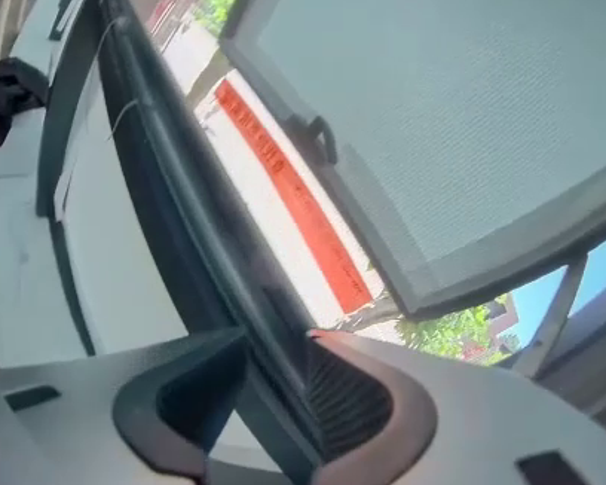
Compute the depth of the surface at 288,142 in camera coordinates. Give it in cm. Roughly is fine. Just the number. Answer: 42
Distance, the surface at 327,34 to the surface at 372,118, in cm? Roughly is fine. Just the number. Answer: 19
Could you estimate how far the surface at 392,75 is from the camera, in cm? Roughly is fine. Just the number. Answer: 29
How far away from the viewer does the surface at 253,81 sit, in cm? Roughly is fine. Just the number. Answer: 43
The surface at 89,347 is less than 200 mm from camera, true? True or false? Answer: False.
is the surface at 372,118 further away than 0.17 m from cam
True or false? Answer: True.
